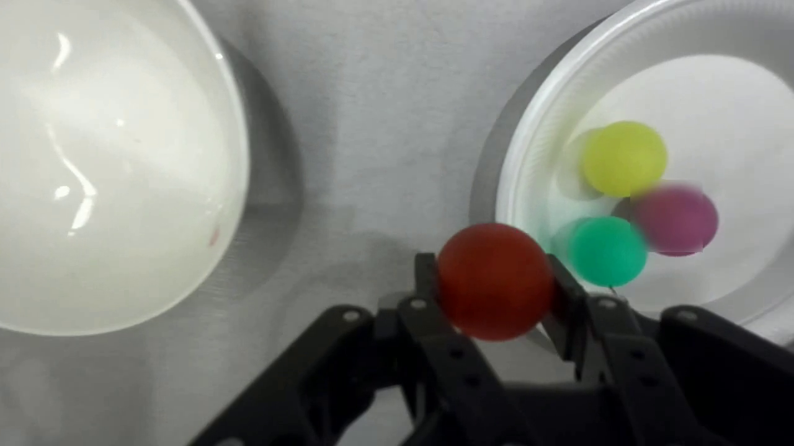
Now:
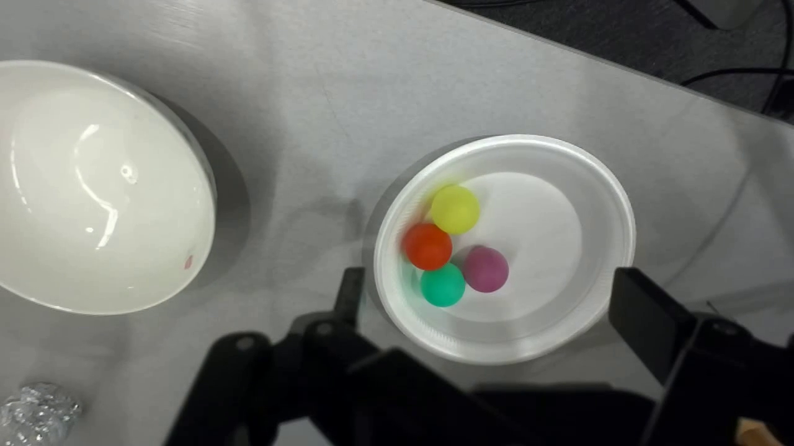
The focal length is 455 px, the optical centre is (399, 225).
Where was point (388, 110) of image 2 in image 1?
out of view
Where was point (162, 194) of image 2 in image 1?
[176, 152]
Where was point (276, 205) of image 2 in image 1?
[340, 158]
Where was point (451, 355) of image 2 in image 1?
hidden
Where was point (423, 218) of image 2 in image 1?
[560, 149]
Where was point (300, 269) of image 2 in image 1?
[380, 254]
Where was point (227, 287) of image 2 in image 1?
[279, 294]
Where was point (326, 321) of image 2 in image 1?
on the gripper
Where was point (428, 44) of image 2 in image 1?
out of view
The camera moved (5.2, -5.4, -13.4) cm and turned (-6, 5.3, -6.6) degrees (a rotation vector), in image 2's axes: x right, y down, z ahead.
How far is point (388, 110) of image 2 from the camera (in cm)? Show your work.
Same point in image 1: out of view, so can't triangulate
Depth by eye ≈ 35.8 cm
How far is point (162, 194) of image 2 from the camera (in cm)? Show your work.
Same point in image 1: (176, 152)
Lens distortion: small
Without the rotation = (176, 152) rotated by (6, -5.3, 6.6) degrees = (128, 67)
Disparity in y = 67 − 194 = -127 px
Pixels from centre = 67 − 225 = -158 px
Depth = (focal length × move down − pixels from centre × move ahead) ÷ disparity = (455 × (-5.4) − (-158) × (-13.4)) ÷ (-127) = (-2457 − 2117.2) ÷ (-127) = -4574.2 ÷ (-127) = 36.0 cm
